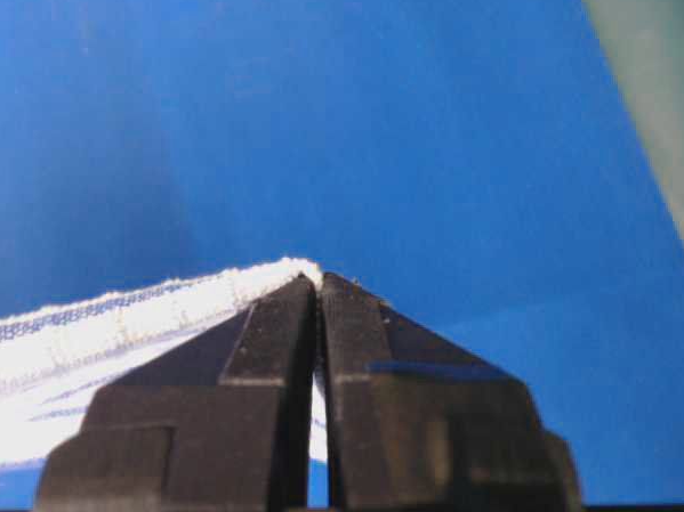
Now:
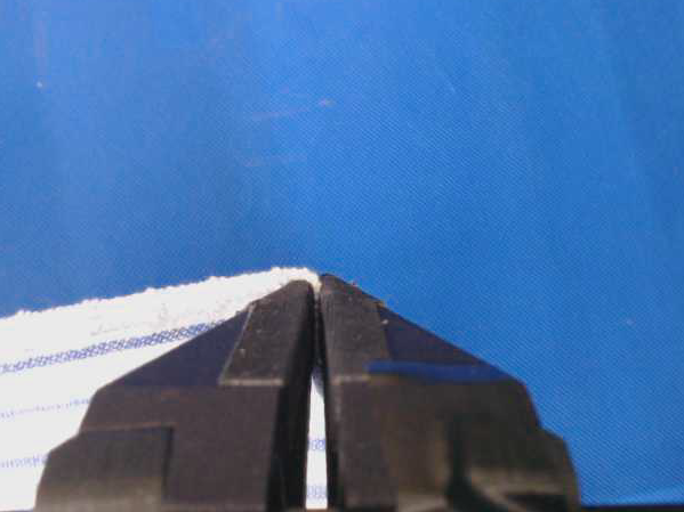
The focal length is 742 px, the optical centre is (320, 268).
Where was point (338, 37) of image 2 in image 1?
[313, 7]
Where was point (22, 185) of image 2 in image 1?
[94, 111]
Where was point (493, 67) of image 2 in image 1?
[429, 22]
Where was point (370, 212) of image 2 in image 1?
[346, 120]
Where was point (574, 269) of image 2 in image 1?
[503, 154]
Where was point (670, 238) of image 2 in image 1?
[574, 131]
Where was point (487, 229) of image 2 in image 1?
[434, 129]
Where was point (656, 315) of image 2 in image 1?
[568, 183]
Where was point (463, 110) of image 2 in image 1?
[409, 51]
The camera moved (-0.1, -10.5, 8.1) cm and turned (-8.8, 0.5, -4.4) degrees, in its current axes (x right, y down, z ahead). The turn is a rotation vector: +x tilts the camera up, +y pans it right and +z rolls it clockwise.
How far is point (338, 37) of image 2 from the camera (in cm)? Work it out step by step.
Match in image 1: (313, 7)
Lens distortion: small
With the camera's turn undone = (313, 7) rotated by (8.8, -0.5, 4.4) degrees = (332, -129)
Parallax in y = -129 - 37 = -166 px
Pixels from centre = -129 - 268 = -397 px
Depth = (focal length * move down - pixels from centre * move ahead) / parallax = (742 * (-10.5) - (-397) * 8.1) / (-166) = (-7791 - (-3215.7)) / (-166) = -4575.3 / (-166) = 27.6 cm
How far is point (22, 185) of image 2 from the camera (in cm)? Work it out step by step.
Match in image 1: (94, 111)
Lens distortion: small
With the camera's turn undone = (94, 111) rotated by (8.8, -0.5, 4.4) degrees = (94, -32)
Parallax in y = -32 - 185 = -217 px
Pixels from centre = -32 - 268 = -300 px
Depth = (focal length * move down - pixels from centre * move ahead) / parallax = (742 * (-10.5) - (-300) * 8.1) / (-217) = (-7791 - (-2430)) / (-217) = -5361 / (-217) = 24.7 cm
